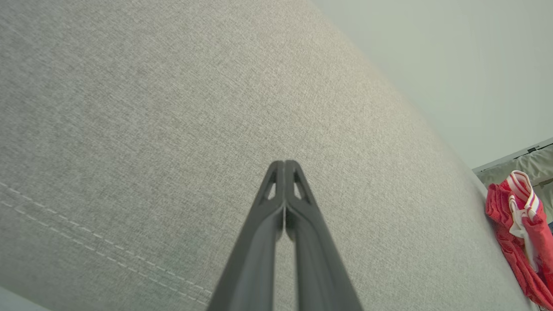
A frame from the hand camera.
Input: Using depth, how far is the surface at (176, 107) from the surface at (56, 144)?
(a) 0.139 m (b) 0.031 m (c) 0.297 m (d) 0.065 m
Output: d
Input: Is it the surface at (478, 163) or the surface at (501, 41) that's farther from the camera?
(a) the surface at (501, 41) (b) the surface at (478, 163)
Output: b
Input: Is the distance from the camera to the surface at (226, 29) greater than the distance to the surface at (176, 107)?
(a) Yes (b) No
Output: a
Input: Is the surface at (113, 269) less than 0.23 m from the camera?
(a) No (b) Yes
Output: b
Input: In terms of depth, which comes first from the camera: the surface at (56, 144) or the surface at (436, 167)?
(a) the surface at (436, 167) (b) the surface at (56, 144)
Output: b
